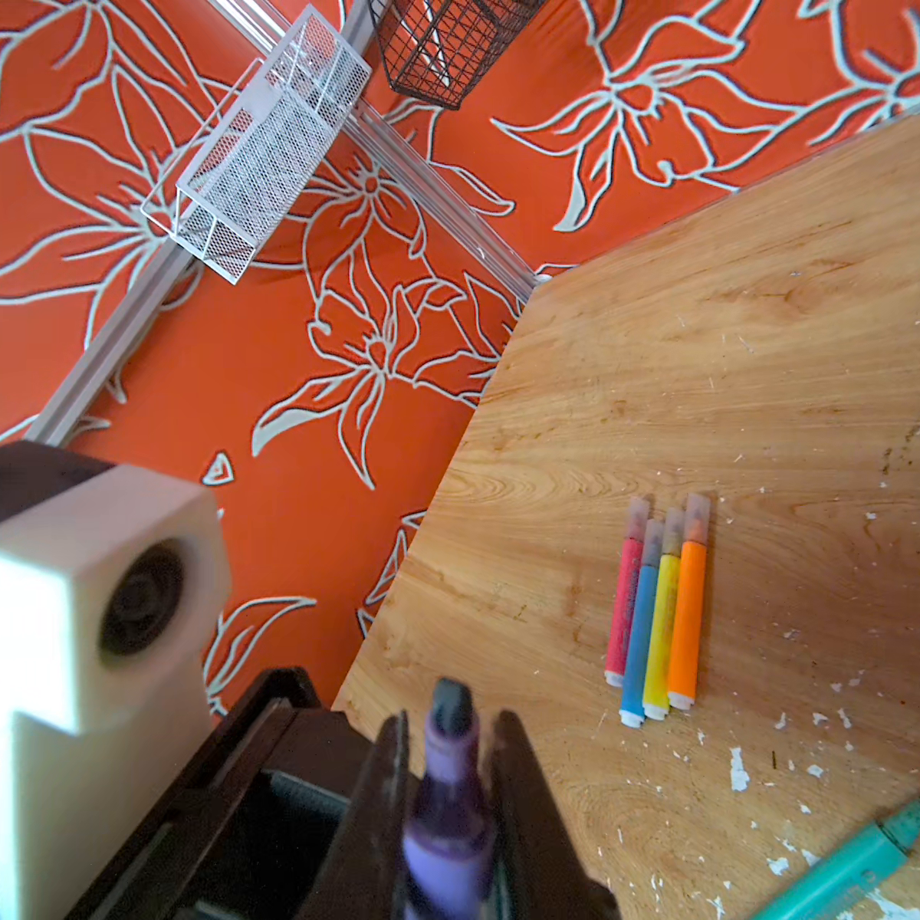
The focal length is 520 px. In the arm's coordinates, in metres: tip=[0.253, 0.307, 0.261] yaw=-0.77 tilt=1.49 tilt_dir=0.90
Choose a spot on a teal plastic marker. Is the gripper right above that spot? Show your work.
Teal plastic marker: at (864, 861)
Where the gripper would land: (445, 739)
Gap right in the picture ≈ -0.009 m (measured in the arm's xy plane; from this camera angle, the point appears right of the landing spot)
Gap up in the picture ≈ 0.034 m (measured in the arm's xy plane; from this camera angle, the point appears below the landing spot)
Picture right, in the arm's axes = (cos(yaw), sin(yaw)) = (cos(-0.77), sin(-0.77)) = (0.718, -0.696)
Picture up, in the arm's axes = (-sin(yaw), cos(yaw)) = (0.696, 0.718)
Move = gap right × picture right + gap up × picture up = -0.009 × (0.718, -0.696) + 0.034 × (0.696, 0.718) = (0.017, 0.031) m
Target = tip + move = (0.253, 0.307) + (0.017, 0.031) = (0.270, 0.338) m
Length of the move = √(0.017² + 0.031²) = 0.035 m
Lined up (within 0.02 m)? 0.035 ≥ 0.02, so no
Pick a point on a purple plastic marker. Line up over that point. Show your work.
Purple plastic marker: at (454, 836)
Where the gripper would land: (445, 739)
Gap right in the picture ≈ 0.016 m
Gap up in the picture ≈ -0.022 m
Picture right, in the arm's axes = (cos(yaw), sin(yaw)) = (cos(-0.77), sin(-0.77)) = (0.718, -0.696)
Picture up, in the arm's axes = (-sin(yaw), cos(yaw)) = (0.696, 0.718)
Move = gap right × picture right + gap up × picture up = 0.016 × (0.718, -0.696) + (-0.022) × (0.696, 0.718) = (-0.004, -0.027) m
Target = tip + move = (0.253, 0.307) + (-0.004, -0.027) = (0.249, 0.280) m
Length of the move = √((-0.004)² + (-0.027)²) = 0.027 m
Lined up to begin with (within 0.02 m)? 0.027 ≥ 0.02, so no
